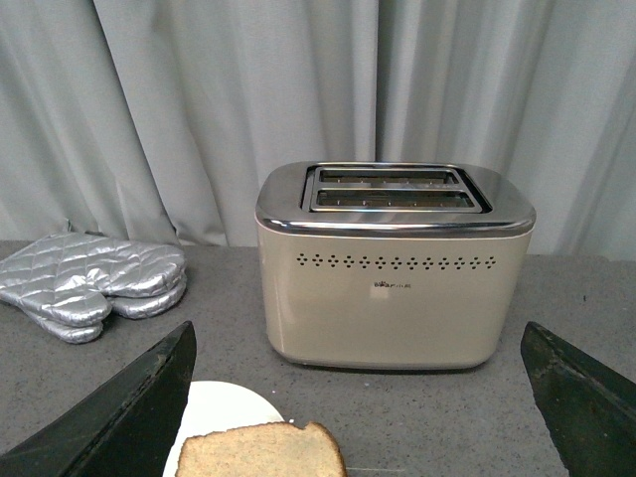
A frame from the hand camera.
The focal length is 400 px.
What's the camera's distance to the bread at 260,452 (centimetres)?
31.3
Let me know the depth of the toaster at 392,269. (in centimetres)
33.9
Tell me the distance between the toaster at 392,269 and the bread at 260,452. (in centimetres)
18.3
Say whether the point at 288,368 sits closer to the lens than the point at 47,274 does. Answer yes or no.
Yes
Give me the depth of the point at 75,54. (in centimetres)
47.8
